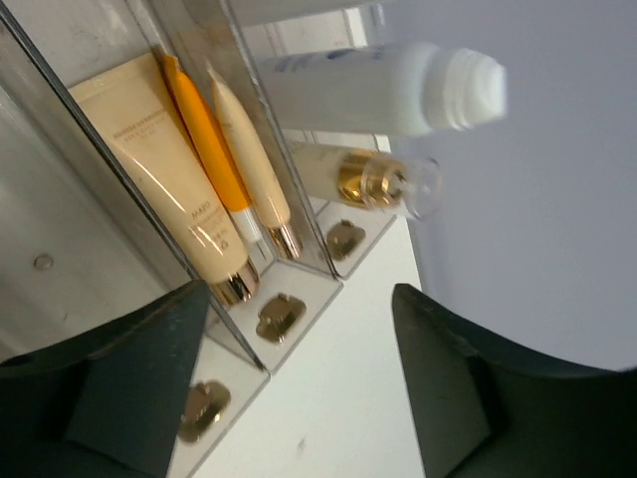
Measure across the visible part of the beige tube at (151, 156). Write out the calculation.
True span ≈ 13.6 cm
Opposite edges: (110, 71), (220, 300)
Apparent span = √((220 − 110)² + (300 − 71)²) = 254 px
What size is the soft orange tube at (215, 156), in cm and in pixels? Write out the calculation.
True span ≈ 11.1 cm
Opposite edges: (173, 57), (252, 242)
Apparent span = √((252 − 173)² + (242 − 57)²) = 201 px
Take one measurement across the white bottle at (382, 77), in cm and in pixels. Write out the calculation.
True span ≈ 4.0 cm
Opposite edges: (380, 46), (386, 133)
Apparent span = √((386 − 380)² + (133 − 46)²) = 87 px
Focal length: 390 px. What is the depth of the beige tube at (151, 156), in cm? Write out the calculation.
Distance from the camera = focal length × true span / apparent span = 390 × 13.6 / 254 = 20.9 cm
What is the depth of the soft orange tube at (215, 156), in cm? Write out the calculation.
Distance from the camera = focal length × true span / apparent span = 390 × 11.1 / 201 = 21.5 cm
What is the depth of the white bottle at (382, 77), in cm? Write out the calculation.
Distance from the camera = focal length × true span / apparent span = 390 × 4.0 / 87 = 17.9 cm
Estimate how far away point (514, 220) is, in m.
0.416
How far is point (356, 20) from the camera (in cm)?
33.3
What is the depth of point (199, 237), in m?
0.217
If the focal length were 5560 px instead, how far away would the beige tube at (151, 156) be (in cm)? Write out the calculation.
Distance from the camera = focal length × true span / apparent span = 5560 × 13.6 / 254 = 297.7 cm
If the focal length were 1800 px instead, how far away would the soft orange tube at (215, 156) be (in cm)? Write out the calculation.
Distance from the camera = focal length × true span / apparent span = 1800 × 11.1 / 201 = 99.4 cm
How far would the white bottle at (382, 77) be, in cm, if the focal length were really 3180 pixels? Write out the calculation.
Distance from the camera = focal length × true span / apparent span = 3180 × 4.0 / 87 = 146.2 cm
